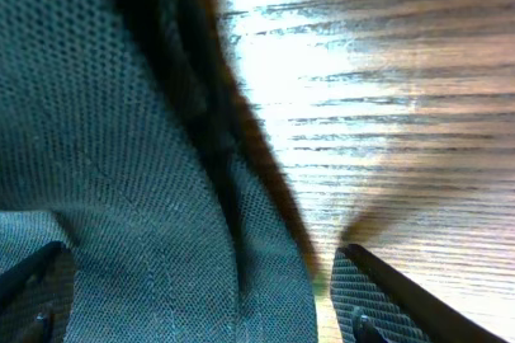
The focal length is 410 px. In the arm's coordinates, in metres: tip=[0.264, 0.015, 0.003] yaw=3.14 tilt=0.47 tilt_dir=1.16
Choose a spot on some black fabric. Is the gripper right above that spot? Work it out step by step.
Black fabric: pixel (15, 123)
Going straight down, the gripper lands at: (202, 259)
Offset right in the image ≈ -0.033 m
Offset up in the image ≈ 0.039 m
Image right, in the arm's axes = (cos(yaw), sin(yaw)) = (cos(3.14), sin(3.14)) = (-1.000, 0.002)
Image up, in the arm's axes = (-sin(yaw), cos(yaw)) = (-0.002, -1.000)
Move = offset right · image right + offset up · image up = -0.033 · (-1.000, 0.002) + 0.039 · (-0.002, -1.000) = (0.033, -0.039) m
Goal = tip + move = (0.264, 0.015) + (0.033, -0.039) = (0.297, -0.024) m
Length of the move = √(0.033² + (-0.039)²) = 0.051 m
Lined up (within 0.02 m)? 0.051 ≥ 0.02, so no
